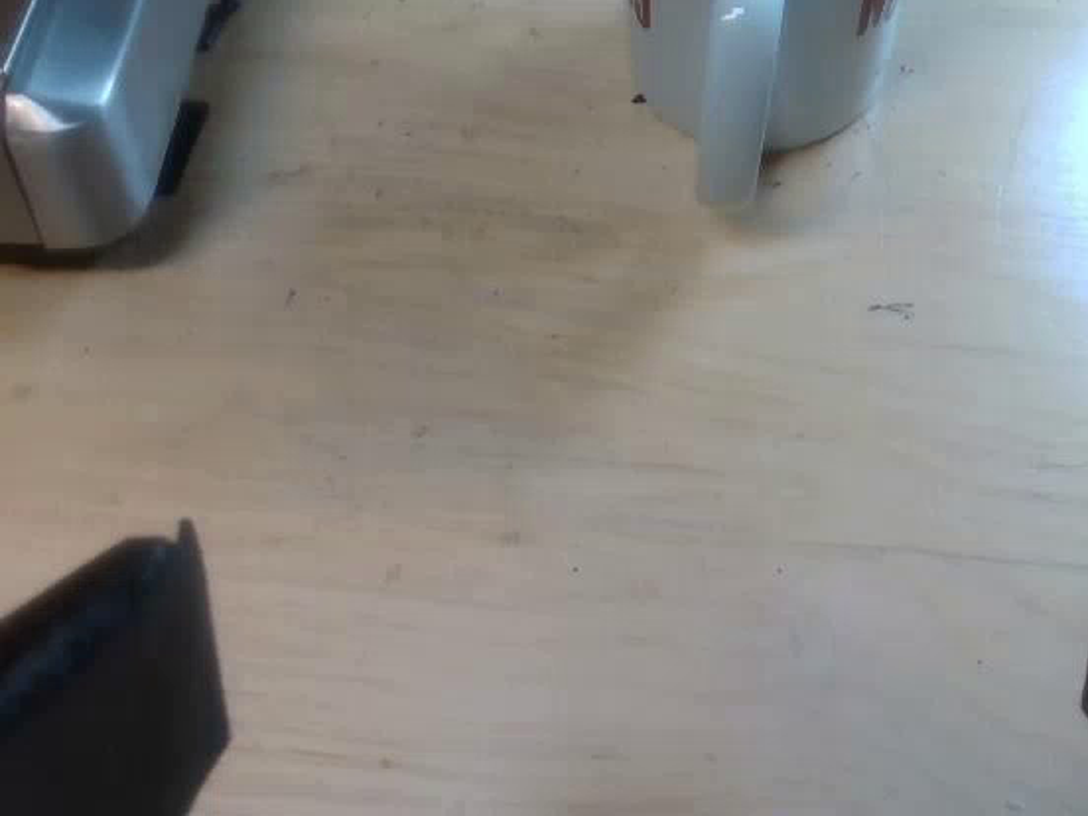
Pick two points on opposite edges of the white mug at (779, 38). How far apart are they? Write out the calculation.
Physical size ≈ 7.4 cm
Edges: (631, 38), (891, 38)
Size in the image = 891 - 631 = 260 px
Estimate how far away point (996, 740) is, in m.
0.270
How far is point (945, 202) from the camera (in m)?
0.350
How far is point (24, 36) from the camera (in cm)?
30.9
